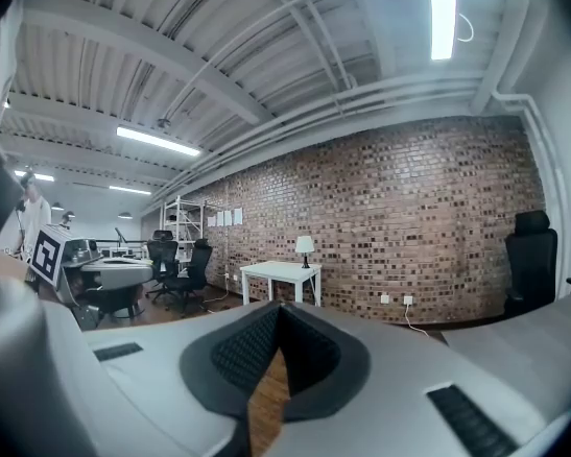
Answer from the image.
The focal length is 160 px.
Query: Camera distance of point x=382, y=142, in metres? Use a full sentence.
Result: Point x=382, y=142 appears at a camera distance of 1.47 metres.
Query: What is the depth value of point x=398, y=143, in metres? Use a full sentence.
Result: Looking through the camera, point x=398, y=143 is about 1.38 metres away.
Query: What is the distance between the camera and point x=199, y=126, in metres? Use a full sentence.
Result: Along the camera's viewing axis, point x=199, y=126 is 2.09 metres out.
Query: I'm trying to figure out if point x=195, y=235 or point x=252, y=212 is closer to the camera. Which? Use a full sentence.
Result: Of point x=252, y=212 and point x=195, y=235, the one nearer the lens is point x=252, y=212.
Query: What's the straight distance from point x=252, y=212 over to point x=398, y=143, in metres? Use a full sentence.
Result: The vector from point x=252, y=212 to point x=398, y=143 has a length of 2.23 metres.
